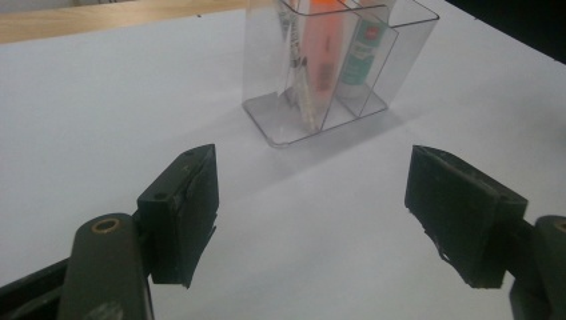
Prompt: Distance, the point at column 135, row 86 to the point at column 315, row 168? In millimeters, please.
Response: ~165 mm

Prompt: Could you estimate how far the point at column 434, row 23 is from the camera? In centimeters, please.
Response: ~20.2 cm

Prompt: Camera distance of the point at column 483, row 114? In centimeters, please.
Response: ~29.0 cm

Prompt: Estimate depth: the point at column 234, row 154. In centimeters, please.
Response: ~21.0 cm

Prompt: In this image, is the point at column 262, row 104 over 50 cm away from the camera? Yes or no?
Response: no

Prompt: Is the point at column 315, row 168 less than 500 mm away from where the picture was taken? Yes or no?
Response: yes

